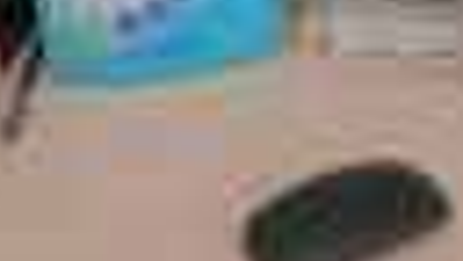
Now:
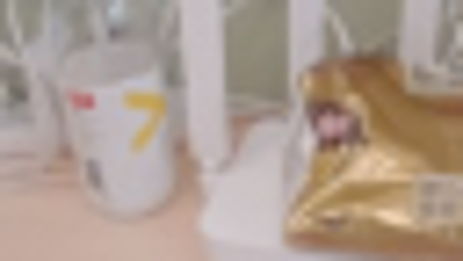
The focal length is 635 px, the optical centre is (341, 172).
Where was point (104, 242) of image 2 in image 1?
out of view
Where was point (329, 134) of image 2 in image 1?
out of view
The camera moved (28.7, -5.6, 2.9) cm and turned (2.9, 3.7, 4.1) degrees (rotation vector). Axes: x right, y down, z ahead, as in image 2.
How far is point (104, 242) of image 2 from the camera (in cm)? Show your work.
In image 1: out of view, so can't triangulate
Depth by eye ≈ 39.3 cm
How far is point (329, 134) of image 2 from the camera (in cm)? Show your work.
In image 1: out of view, so can't triangulate
Depth by eye ≈ 33.2 cm
